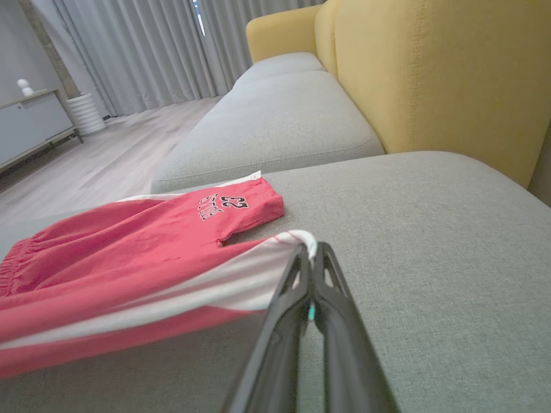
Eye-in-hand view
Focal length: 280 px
Which lies at the greater depth: pixel [468, 330] or pixel [447, 110]?
=> pixel [447, 110]
Roughly how far is pixel [468, 330] from pixel [313, 174] in the actual scene?
=> approx. 30 cm
Tell me: pixel [230, 86] or pixel [465, 218], which is nearer the camera?
=> pixel [465, 218]
